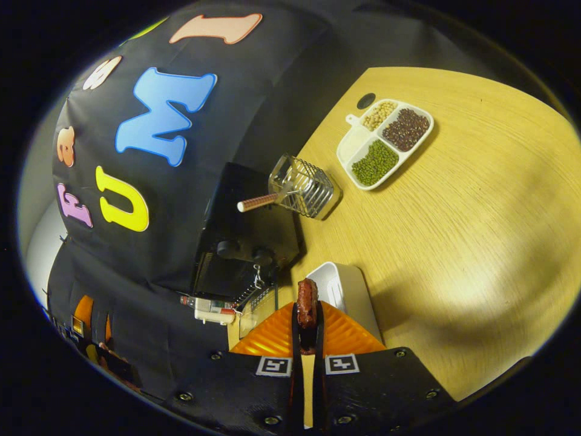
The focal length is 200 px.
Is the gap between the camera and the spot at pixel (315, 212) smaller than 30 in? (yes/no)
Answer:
Yes.
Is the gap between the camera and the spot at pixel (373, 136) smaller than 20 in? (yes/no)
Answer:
Yes.
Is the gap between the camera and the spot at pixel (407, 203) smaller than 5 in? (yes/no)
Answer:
No.
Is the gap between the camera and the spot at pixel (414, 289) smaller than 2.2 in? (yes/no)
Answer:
No.
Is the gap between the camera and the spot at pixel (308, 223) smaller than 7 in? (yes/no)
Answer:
No.
